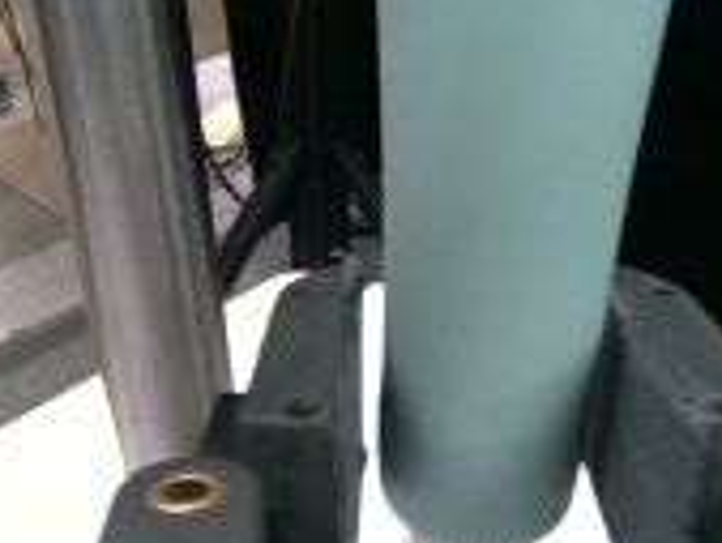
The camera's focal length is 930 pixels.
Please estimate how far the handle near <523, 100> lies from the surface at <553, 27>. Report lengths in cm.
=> About 0.6cm.
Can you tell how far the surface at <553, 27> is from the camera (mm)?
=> About 73mm.
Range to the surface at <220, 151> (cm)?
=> About 187.7cm.
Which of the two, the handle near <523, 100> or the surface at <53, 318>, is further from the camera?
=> The surface at <53, 318>.
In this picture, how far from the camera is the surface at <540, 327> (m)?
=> About 0.086m.
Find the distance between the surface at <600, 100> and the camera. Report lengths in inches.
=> About 3.0in.
